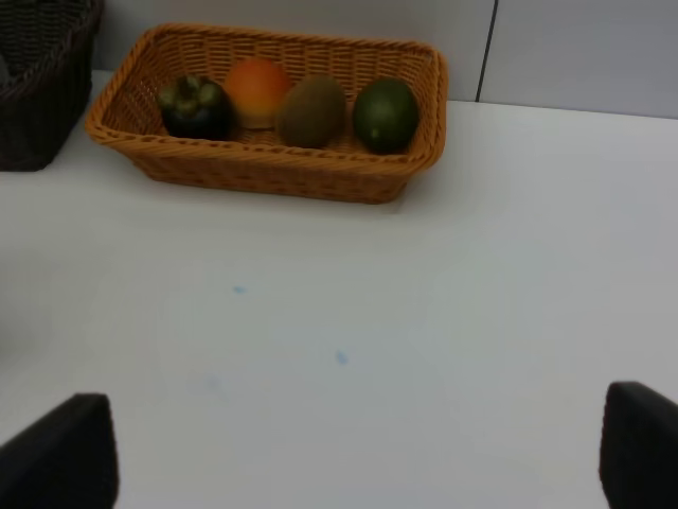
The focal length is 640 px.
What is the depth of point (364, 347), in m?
0.470
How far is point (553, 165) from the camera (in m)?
0.620
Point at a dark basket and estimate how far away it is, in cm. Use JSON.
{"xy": [46, 34], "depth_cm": 68.2}
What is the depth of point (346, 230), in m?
0.552
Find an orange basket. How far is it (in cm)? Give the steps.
Pixel: (255, 163)
Endpoints: (97, 99), (445, 126)
Size in pixels = sqrt((445 - 97)^2 + (126 - 99)^2) = 349 px
Actual size: about 29.6 cm
Depth = focal length * actual size / size in pixels = 640 * 29.6 / 349 = 54.3 cm
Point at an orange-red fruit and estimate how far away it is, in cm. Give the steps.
Pixel: (257, 85)
Endpoints: (240, 120), (269, 60)
Size in pixels = sqrt((269 - 240)^2 + (120 - 60)^2) = 67 px
Actual size: about 6.4 cm
Depth = focal length * actual size / size in pixels = 640 * 6.4 / 67 = 61.1 cm
